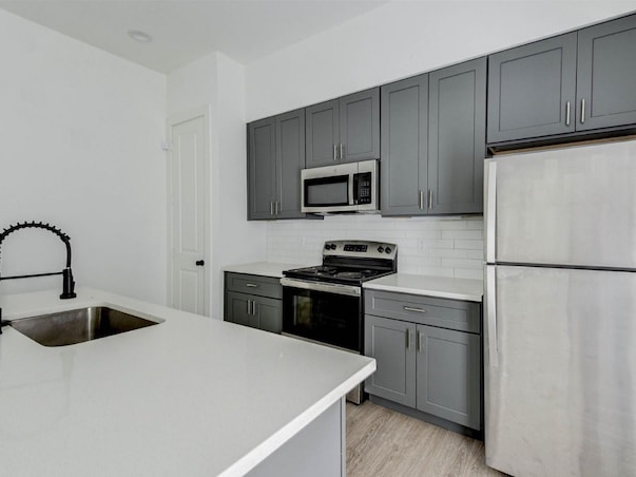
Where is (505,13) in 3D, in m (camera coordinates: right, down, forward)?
(1.13, -1.36, 2.10)

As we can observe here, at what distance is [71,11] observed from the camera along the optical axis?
2.70 m

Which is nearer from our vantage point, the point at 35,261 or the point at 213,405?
the point at 213,405

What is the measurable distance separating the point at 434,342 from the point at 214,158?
2.49m

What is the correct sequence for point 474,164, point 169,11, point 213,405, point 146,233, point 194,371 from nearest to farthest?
point 213,405 < point 194,371 < point 474,164 < point 169,11 < point 146,233

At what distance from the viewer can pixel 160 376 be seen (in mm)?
957

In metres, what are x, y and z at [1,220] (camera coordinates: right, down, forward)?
(-2.37, -0.14, 2.68)

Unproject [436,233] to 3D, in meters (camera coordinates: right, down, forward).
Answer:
(0.92, -0.04, 2.71)

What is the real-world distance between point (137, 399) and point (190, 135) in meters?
3.18

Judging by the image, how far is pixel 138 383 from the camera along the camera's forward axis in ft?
3.00

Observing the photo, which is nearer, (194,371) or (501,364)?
(194,371)

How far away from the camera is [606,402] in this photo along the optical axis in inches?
58.9

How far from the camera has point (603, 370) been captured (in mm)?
1496

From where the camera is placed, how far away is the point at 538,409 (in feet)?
5.42

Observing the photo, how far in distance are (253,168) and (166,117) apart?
3.75ft

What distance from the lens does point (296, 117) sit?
3152mm

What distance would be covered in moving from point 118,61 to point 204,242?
1.89 metres

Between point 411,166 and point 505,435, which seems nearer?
point 505,435

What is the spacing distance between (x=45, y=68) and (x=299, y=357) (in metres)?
3.34

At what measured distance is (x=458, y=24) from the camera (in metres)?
2.28

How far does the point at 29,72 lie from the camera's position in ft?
9.24

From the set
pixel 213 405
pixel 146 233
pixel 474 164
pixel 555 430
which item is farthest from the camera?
pixel 146 233

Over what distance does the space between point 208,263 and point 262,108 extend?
1592 mm
